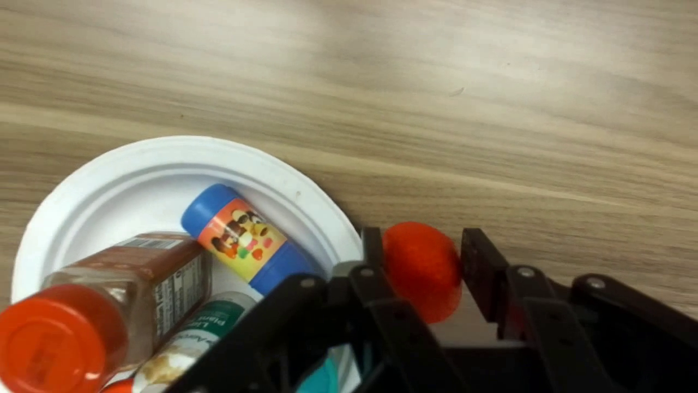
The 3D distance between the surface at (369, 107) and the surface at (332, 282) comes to 5.1 in.
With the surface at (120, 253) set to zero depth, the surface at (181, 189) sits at 1.7 in.
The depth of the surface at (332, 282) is 5.1 in.
